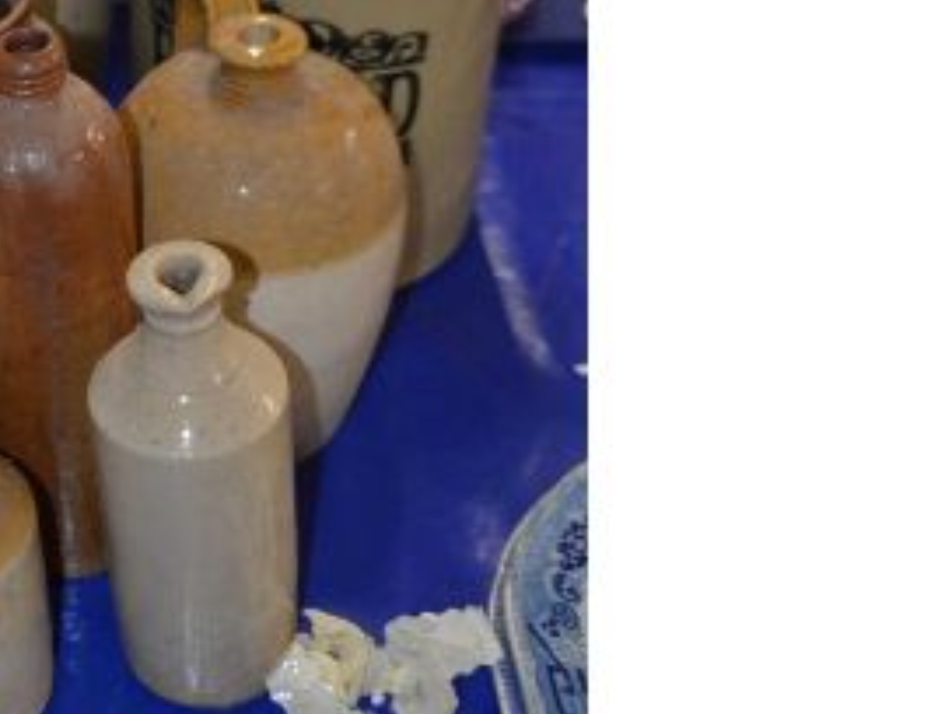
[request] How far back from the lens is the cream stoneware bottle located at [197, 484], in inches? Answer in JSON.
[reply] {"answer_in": 50.2}
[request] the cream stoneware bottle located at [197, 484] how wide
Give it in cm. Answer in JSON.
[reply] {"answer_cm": 9.7}
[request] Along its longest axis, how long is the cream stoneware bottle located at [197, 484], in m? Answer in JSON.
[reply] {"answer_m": 0.236}
